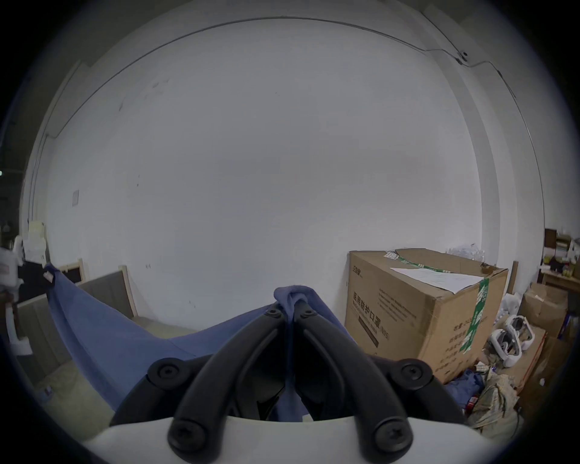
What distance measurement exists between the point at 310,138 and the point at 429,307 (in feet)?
3.00

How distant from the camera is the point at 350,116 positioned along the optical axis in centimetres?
83.9

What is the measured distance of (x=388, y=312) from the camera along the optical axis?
470 millimetres

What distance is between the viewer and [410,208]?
2.894ft

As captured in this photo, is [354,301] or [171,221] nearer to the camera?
[354,301]

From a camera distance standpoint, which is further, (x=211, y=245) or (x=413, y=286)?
(x=211, y=245)

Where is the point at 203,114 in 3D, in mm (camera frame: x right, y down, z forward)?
(-543, -739, 824)

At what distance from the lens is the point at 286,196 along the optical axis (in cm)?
86.8

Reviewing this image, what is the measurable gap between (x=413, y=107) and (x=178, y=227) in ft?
5.94

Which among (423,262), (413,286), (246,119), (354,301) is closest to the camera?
(413,286)

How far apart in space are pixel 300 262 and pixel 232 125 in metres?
0.87

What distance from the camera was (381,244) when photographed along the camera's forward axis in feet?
2.93

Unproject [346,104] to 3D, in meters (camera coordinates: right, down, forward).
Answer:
(0.352, -0.791, 0.833)

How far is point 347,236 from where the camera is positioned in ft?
2.91

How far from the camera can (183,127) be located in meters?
0.82

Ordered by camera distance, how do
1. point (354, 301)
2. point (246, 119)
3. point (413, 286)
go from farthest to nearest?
point (246, 119)
point (354, 301)
point (413, 286)

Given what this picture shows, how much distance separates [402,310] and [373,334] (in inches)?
9.09

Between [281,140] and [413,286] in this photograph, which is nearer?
[413,286]

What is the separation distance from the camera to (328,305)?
0.91 m

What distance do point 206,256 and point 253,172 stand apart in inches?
20.88

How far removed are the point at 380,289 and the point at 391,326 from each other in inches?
5.56

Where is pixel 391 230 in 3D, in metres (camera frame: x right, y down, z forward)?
(0.593, -0.016, 0.889)

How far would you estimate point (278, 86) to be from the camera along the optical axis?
821mm
